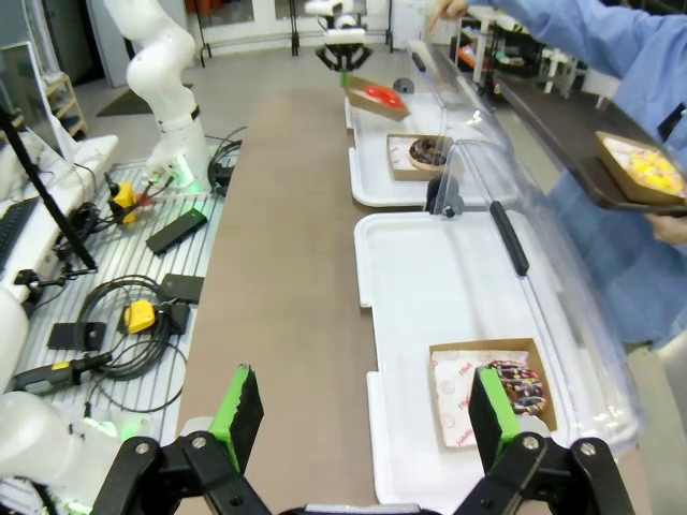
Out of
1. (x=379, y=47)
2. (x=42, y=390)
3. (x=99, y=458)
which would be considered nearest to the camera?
(x=99, y=458)

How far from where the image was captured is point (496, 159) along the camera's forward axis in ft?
1.534

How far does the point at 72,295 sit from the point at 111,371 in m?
0.270

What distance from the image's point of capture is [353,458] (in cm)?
40.3

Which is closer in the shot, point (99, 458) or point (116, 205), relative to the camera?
point (99, 458)

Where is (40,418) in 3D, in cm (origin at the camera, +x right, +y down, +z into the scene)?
(-35.0, 17.6, 32.4)

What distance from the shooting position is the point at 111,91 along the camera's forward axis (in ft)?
11.349

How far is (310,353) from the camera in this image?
1.627ft

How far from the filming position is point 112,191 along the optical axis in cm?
85.0

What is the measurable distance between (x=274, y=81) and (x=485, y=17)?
185.6 centimetres

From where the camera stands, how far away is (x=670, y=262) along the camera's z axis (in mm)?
403

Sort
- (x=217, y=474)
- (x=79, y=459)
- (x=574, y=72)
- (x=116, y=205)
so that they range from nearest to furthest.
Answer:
(x=217, y=474) < (x=79, y=459) < (x=116, y=205) < (x=574, y=72)

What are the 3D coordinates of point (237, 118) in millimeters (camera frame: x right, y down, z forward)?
(-779, -1080, 2636)

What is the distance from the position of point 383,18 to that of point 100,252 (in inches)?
154.42

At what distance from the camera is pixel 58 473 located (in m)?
0.336

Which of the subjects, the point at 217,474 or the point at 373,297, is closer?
the point at 217,474

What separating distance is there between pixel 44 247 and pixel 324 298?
2.496 ft

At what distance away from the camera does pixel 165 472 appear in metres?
0.087

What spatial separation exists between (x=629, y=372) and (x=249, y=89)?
3.317m

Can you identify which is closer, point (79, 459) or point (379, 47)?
point (79, 459)

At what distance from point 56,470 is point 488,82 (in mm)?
3412

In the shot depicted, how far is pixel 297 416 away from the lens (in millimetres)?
438

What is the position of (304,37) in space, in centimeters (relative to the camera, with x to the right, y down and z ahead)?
(-43.0, -246.2, 366.7)
